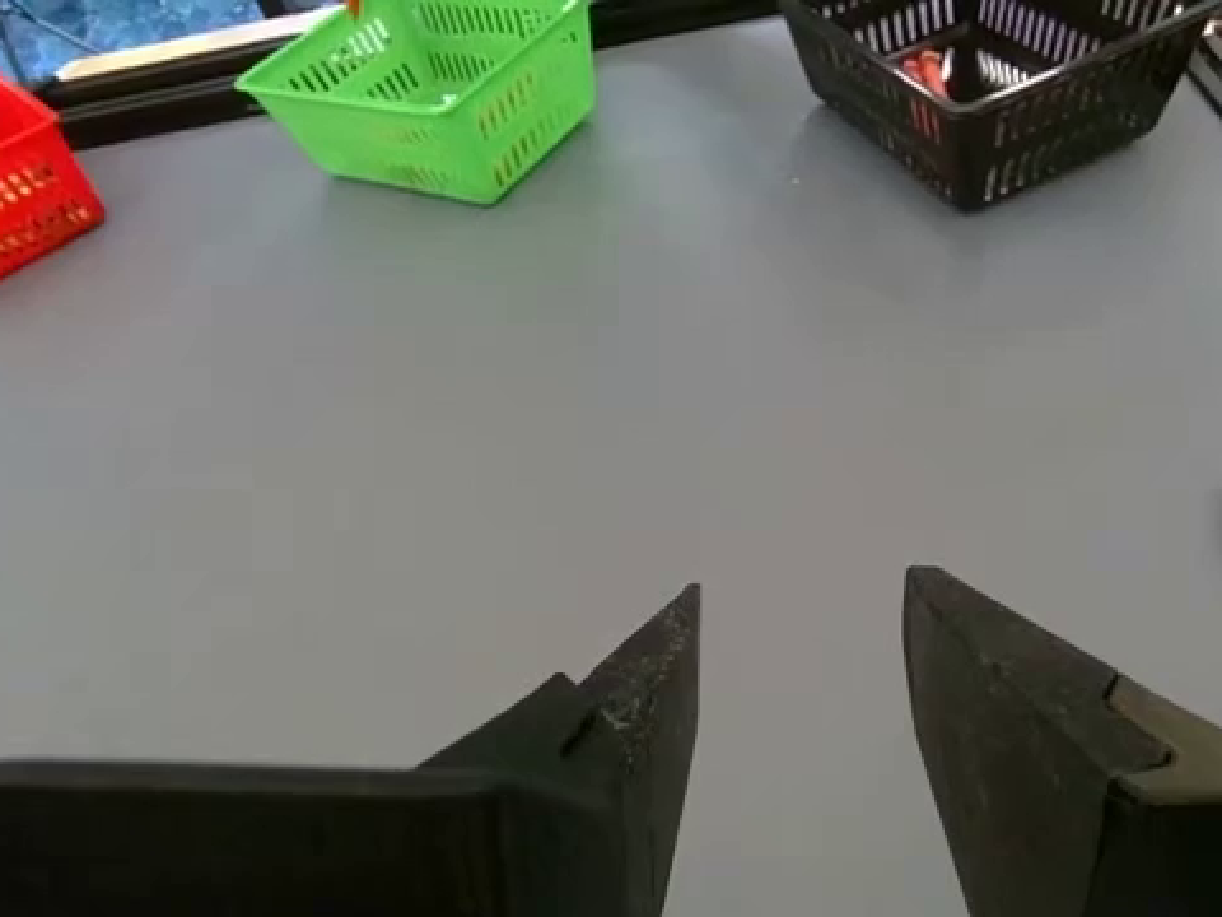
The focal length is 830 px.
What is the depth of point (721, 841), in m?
0.187
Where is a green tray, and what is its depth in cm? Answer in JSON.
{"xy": [421, 123], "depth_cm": 35.1}
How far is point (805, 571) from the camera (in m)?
0.228
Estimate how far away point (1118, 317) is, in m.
0.268
